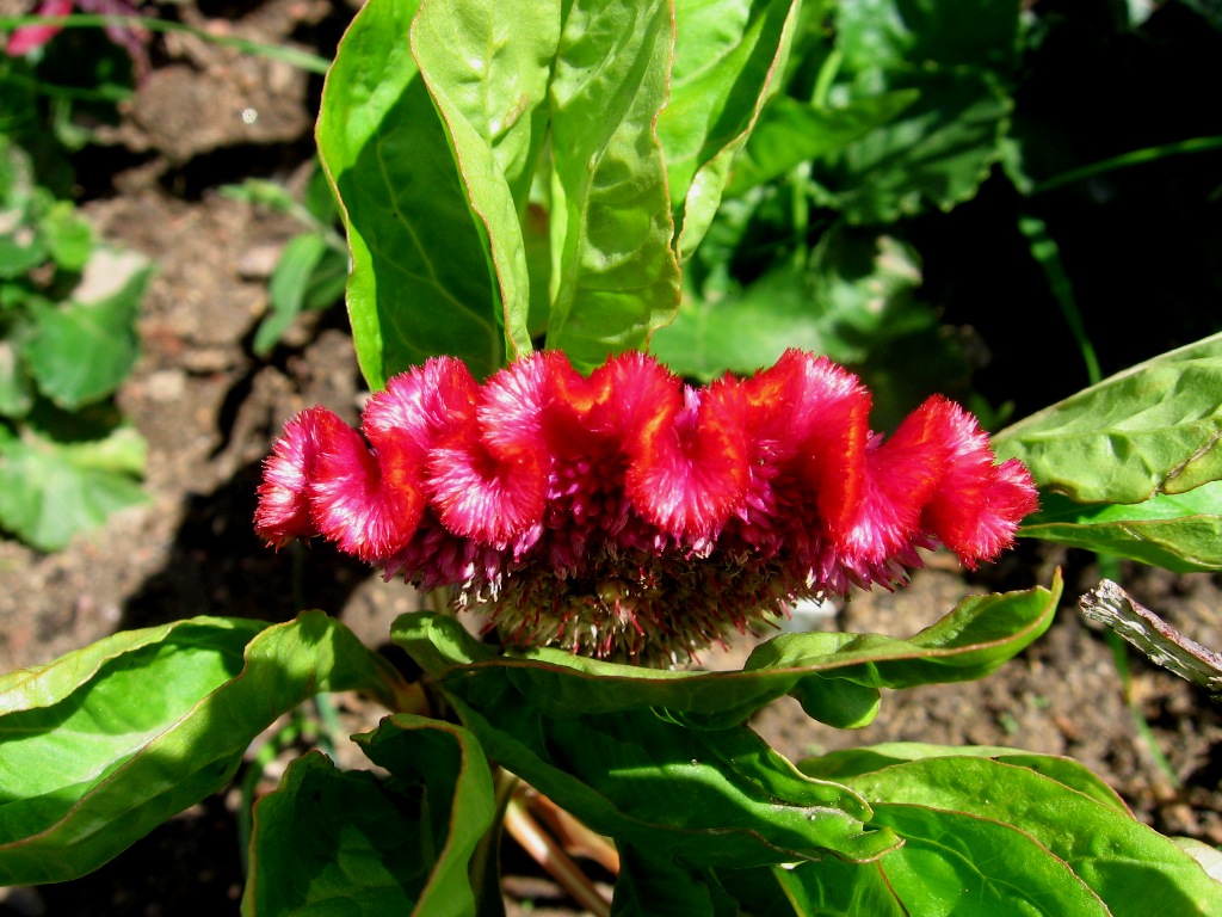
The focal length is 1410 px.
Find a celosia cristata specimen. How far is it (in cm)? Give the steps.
Location: (641, 498)
Opposite edges: (261, 492), (1031, 498)
Size in the image = sqrt((1031 - 261)^2 + (498 - 492)^2) = 770 px
True size: about 9.5 cm
Distance from the camera = focal length * true size / size in the image = 1410 * 9.5 / 770 = 17.4 cm
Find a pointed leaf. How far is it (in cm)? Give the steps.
Location: (666, 779)
Opposite edges: (450, 699), (886, 849)
Size in the image = sqrt((886 - 450)^2 + (849 - 699)^2) = 461 px
True size: about 6.5 cm
Distance from the camera = focal length * true size / size in the image = 1410 * 6.5 / 461 = 19.9 cm
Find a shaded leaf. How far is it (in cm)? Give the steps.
Location: (763, 674)
Opposite edges: (425, 669), (1051, 620)
Size in the image = sqrt((1051 - 425)^2 + (669 - 620)^2) = 628 px
True size: about 8.0 cm
Distance from the camera = focal length * true size / size in the image = 1410 * 8.0 / 628 = 18.0 cm
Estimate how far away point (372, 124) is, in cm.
20.8
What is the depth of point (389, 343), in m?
0.217
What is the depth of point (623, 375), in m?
0.169
